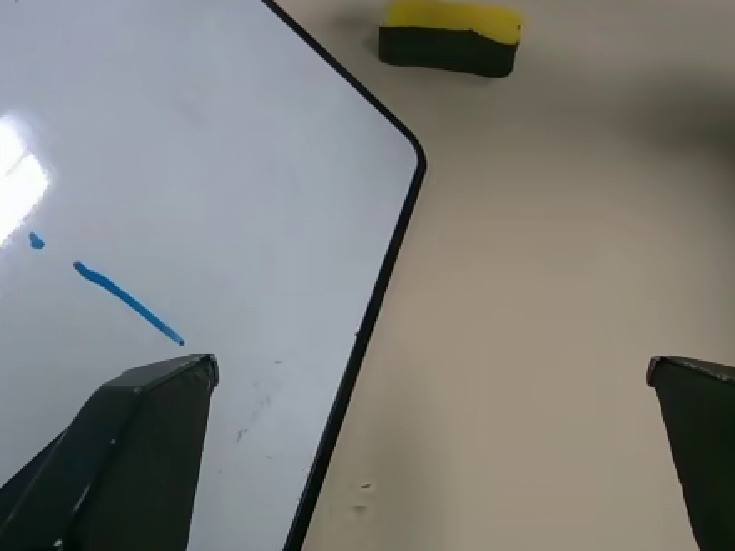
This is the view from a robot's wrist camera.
- From where this photo was taken, how far away is the point at x=602, y=171? [millimetres] Roughly is fine. Digits only.
= 272
- Depth to the point at x=511, y=19, please. [millimetres] Roughly is fine. Digits only.
= 317
- Where along the depth axis is the point at x=197, y=146, counting from the camera? [millimetres] Roughly is fine. Digits only.
= 196
- Say the depth of the point at x=273, y=294. [millimetres] Roughly is fine. Digits only.
= 190
